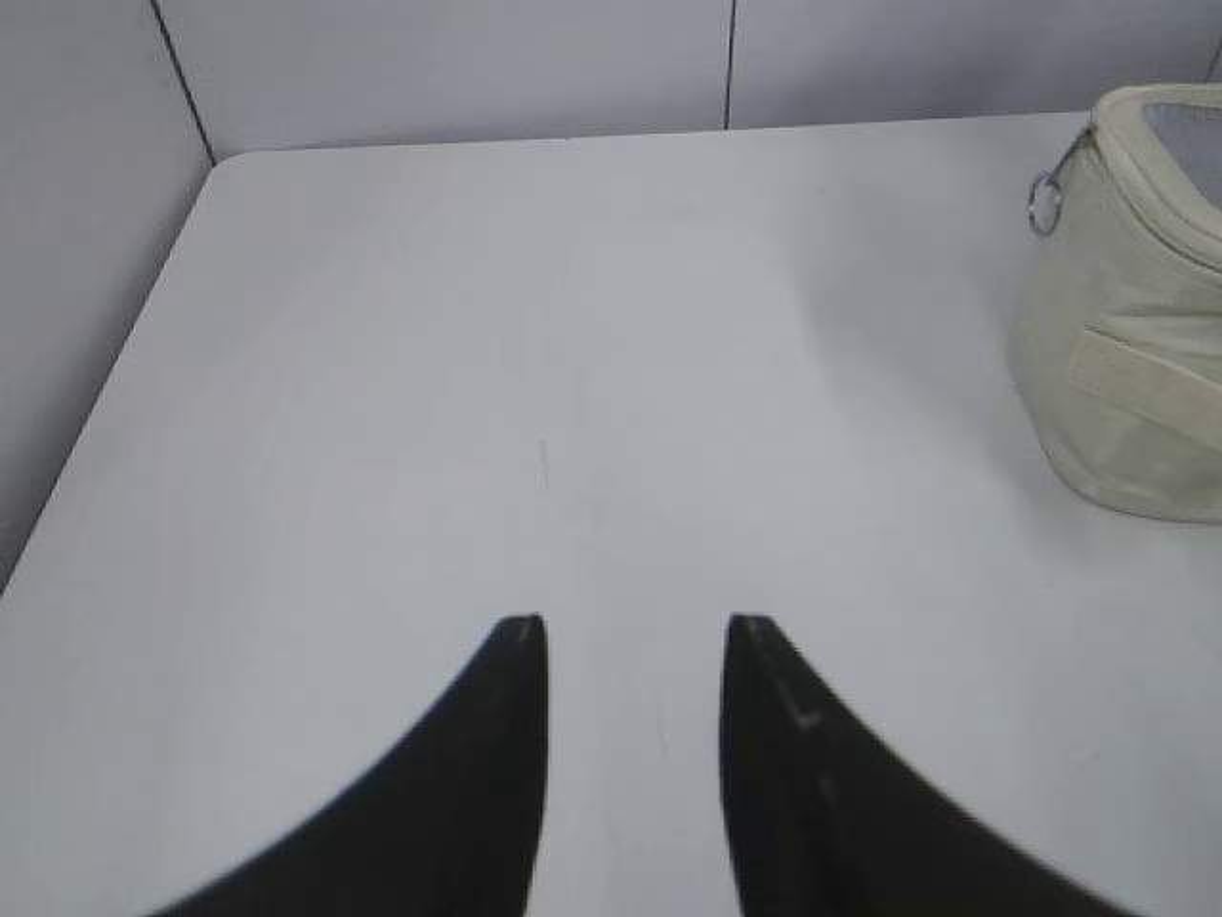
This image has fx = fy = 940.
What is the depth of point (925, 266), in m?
0.593
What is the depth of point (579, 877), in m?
0.341
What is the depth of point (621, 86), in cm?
72.3
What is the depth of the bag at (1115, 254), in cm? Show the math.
Actual span: about 19.8 cm
Edges: (1115, 90), (1115, 511)
Apparent span = 511 - 90 = 421 px
Depth = focal length * actual span / apparent span = 940 * 19.8 / 421 = 44.2 cm
